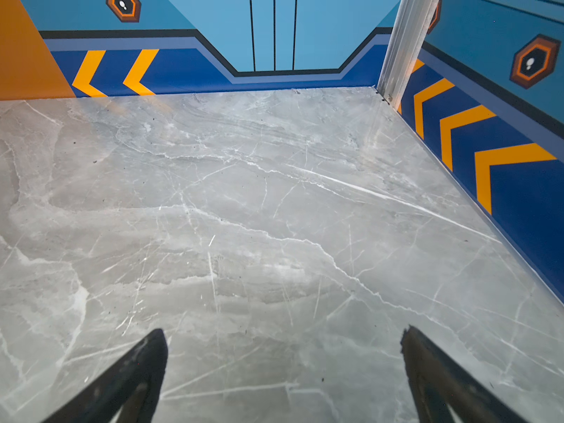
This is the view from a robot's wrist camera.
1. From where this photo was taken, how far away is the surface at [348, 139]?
It's about 33.1 cm away.
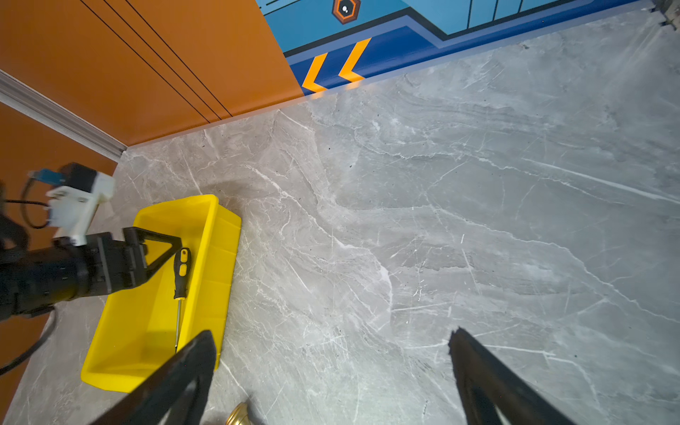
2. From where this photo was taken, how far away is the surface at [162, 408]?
It's about 6.6 cm away.
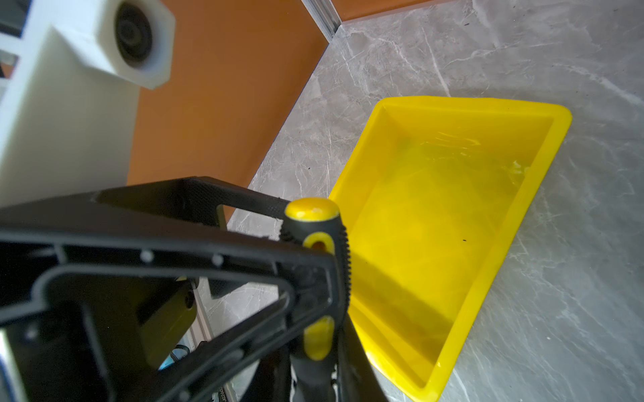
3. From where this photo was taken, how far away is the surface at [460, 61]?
It's about 32.6 cm away.
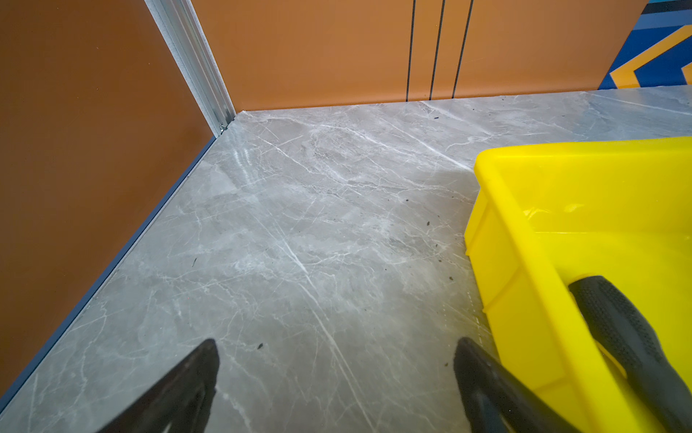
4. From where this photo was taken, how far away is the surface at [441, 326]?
It's about 16.7 cm away.
